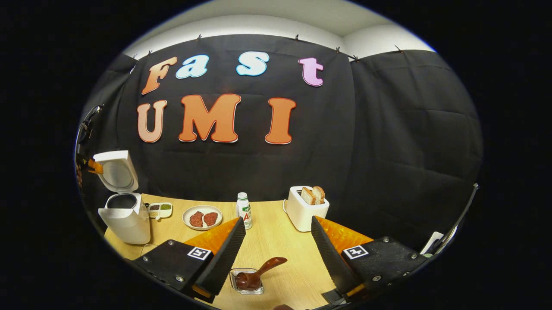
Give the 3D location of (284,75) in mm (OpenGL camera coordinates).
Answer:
(40, 569, -703)

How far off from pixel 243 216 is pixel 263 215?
0.167 m

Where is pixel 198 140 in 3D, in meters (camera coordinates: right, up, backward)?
(-0.446, 0.109, -0.679)

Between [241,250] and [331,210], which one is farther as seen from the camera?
[331,210]

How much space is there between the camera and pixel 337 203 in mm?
966

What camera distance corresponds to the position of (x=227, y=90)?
0.651 m

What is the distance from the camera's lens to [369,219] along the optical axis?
0.643 meters

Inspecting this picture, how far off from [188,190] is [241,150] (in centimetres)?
46.4

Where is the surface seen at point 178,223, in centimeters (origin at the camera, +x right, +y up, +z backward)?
(-46.1, -34.7, -44.0)

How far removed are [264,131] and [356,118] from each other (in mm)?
669

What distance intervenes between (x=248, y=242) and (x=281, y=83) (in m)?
0.923

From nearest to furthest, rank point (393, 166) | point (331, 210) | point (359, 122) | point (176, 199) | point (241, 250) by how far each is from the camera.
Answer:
point (241, 250) → point (393, 166) → point (176, 199) → point (359, 122) → point (331, 210)

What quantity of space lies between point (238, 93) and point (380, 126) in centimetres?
87.5

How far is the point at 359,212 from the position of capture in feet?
2.397

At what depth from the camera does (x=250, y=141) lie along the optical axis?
752 mm

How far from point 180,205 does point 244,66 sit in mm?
989

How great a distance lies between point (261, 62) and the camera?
2.131 feet

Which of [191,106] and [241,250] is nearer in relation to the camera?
[241,250]

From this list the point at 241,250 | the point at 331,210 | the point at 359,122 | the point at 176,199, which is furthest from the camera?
the point at 331,210

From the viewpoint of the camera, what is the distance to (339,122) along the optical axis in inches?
33.56

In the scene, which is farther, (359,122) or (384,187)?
(359,122)

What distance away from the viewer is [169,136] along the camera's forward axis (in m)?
0.620

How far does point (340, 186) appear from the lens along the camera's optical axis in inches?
37.19
